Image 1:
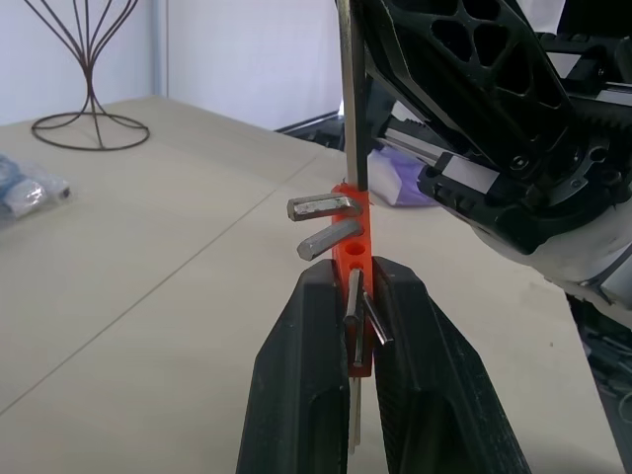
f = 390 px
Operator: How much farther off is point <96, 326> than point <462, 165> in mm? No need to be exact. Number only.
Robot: 182
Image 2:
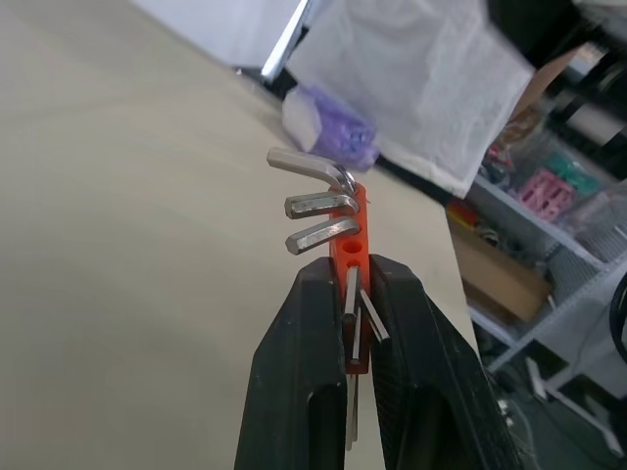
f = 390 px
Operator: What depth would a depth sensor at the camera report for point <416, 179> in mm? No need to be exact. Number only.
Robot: 683
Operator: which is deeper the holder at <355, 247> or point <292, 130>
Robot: point <292, 130>
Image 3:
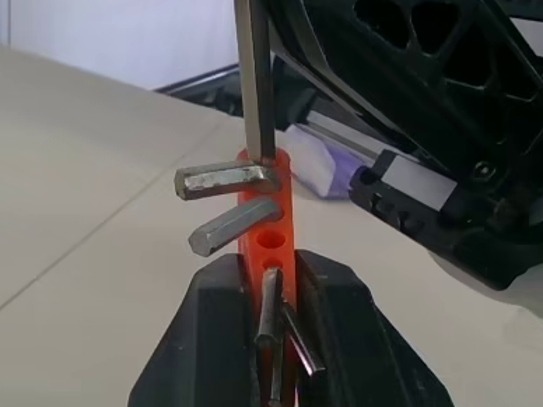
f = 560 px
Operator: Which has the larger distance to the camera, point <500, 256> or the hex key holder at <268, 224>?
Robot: point <500, 256>
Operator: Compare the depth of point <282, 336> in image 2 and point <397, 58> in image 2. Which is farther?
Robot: point <397, 58> in image 2
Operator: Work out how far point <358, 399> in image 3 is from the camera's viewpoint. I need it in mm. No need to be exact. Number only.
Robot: 63
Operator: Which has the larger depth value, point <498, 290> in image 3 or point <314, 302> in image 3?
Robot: point <498, 290> in image 3
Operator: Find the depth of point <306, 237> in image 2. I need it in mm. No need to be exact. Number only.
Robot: 80
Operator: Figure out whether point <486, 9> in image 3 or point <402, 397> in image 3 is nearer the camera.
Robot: point <402, 397> in image 3
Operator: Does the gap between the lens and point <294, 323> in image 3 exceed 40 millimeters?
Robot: Yes.
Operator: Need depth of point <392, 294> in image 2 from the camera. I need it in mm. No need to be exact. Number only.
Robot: 76
